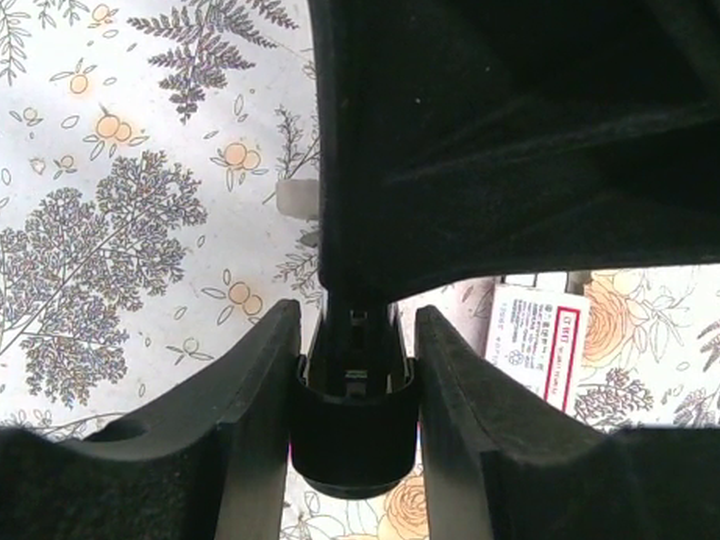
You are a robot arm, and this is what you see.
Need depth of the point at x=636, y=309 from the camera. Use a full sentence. The range from the camera to the point at x=636, y=309 is 10.0in.
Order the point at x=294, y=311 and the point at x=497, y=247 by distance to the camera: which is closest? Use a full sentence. Between the point at x=497, y=247 and the point at x=294, y=311, the nearer to the camera turns out to be the point at x=497, y=247.
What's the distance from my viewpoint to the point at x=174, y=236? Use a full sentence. By my estimate, the point at x=174, y=236 is 10.6in from the camera.
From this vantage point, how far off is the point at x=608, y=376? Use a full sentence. The distance from the camera to the point at x=608, y=376 is 10.1in.
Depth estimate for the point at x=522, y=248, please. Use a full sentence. From the viewpoint of this photo, the point at x=522, y=248 is 3.7in away.
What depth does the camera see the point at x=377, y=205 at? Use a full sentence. Measured from the camera, the point at x=377, y=205 is 3.8in away.
